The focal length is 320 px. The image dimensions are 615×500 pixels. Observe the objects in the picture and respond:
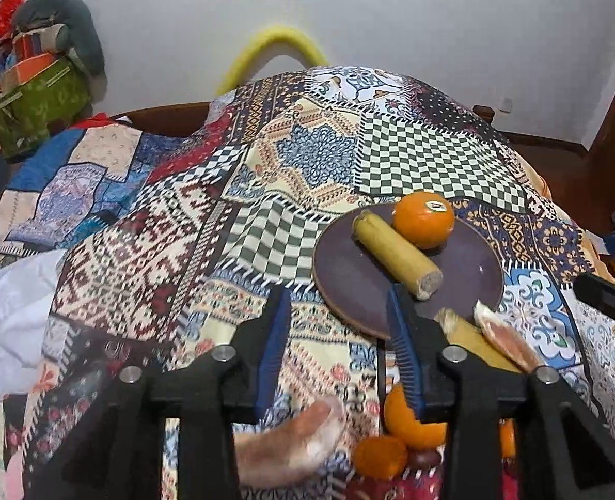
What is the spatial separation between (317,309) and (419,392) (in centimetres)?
20.8

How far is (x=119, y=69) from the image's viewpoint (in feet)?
3.76

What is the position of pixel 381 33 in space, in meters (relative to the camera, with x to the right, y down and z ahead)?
(0.306, -0.937, 1.121)

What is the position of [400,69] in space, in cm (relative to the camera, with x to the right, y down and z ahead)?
(42.2, -83.6, 126.1)

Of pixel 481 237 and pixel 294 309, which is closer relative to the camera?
pixel 294 309

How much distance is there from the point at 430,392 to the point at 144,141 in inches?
35.50

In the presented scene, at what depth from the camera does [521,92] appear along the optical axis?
1316 mm

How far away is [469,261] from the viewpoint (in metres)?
0.30

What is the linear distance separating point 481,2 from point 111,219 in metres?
1.63

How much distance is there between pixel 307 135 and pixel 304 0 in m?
0.99

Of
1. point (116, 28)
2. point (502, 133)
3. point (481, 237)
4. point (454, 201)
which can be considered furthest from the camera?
point (502, 133)

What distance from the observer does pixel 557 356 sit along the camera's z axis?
0.22 meters

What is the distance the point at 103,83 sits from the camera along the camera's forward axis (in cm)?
117.7

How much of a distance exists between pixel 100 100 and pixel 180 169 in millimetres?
1313

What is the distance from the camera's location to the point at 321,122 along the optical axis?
478 millimetres

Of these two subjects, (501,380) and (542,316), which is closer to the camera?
(501,380)

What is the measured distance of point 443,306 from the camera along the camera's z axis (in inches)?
10.76

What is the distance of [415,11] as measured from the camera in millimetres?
1024

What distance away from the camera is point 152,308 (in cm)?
26.2

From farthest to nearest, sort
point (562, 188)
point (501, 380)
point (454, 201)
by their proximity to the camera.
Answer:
point (562, 188)
point (454, 201)
point (501, 380)

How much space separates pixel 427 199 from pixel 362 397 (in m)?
0.20

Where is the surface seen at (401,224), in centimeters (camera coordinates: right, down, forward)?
(9.5, -2.5, 31.3)

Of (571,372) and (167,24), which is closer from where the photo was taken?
(571,372)
